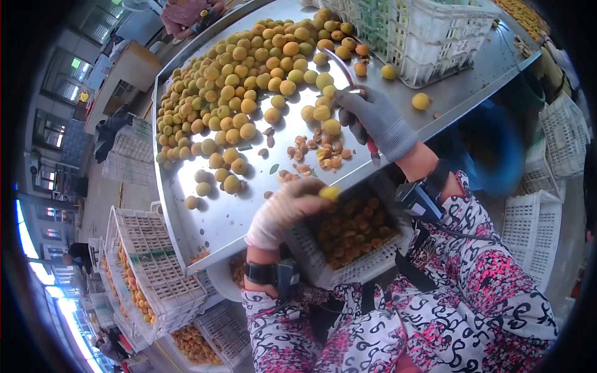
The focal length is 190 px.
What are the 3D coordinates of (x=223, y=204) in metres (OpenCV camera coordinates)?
(-0.232, 0.048, 0.485)

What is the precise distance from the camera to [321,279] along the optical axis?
556 mm

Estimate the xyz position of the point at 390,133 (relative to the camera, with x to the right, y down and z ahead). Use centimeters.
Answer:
(9.8, -6.5, 20.7)

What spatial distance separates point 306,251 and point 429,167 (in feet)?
1.562

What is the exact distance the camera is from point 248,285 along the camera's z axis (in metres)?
0.288

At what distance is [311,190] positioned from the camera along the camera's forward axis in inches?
12.07

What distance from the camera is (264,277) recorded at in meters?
0.285

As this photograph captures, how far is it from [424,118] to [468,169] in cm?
19.6

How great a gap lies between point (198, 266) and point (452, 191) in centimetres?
57.4

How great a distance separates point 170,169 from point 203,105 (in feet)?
0.836

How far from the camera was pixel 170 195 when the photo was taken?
52.1 centimetres

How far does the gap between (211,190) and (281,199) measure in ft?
1.028

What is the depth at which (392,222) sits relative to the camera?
682 millimetres

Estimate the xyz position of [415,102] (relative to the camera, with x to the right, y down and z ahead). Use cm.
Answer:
(25.5, -20.3, 37.1)

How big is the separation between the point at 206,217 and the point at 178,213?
13.4cm

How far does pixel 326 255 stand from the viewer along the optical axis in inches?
29.09

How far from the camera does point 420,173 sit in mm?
221

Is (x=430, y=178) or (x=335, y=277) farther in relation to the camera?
(x=335, y=277)

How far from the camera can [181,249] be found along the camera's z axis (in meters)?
0.454
